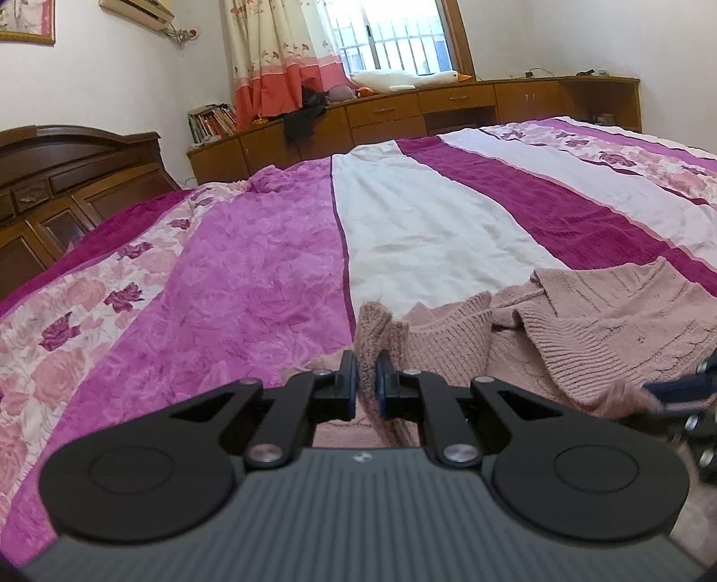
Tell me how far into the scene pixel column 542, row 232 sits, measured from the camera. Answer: Around 45.9 cm.
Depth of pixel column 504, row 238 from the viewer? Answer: Around 46.9 cm.
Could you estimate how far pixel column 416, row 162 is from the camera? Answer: Around 100.3 cm.
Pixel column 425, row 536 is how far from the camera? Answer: Around 3.9 cm.
